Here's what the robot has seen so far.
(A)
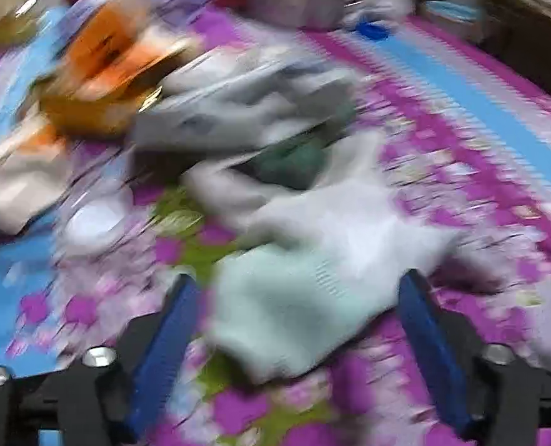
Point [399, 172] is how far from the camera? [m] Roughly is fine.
about 0.24 metres
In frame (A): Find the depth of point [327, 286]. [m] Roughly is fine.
about 0.14 metres
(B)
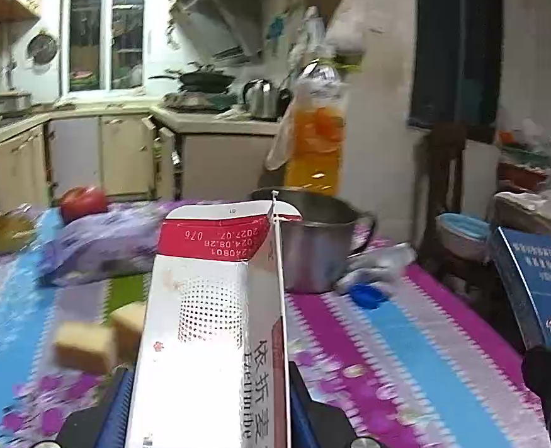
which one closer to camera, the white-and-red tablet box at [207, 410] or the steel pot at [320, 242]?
the white-and-red tablet box
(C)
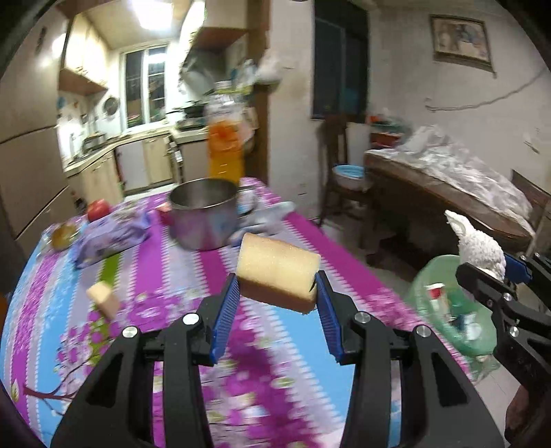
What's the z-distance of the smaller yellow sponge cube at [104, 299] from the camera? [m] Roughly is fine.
about 0.20 metres
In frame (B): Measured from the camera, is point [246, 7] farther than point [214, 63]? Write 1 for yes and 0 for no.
0
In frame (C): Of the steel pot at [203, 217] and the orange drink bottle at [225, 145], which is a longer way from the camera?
the orange drink bottle
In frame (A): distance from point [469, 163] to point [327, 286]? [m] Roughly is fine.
about 0.17 metres
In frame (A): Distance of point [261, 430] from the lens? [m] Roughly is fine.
about 0.13 metres
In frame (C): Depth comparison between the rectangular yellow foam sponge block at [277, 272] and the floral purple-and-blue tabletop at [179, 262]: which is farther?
the floral purple-and-blue tabletop
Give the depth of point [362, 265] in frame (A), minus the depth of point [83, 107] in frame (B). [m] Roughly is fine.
-2.65 metres
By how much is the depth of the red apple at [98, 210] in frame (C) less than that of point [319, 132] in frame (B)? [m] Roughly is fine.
0.21 metres
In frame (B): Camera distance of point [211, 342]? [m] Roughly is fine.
about 0.11 metres
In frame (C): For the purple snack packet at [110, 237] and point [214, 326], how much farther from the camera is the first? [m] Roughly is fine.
about 0.24 metres
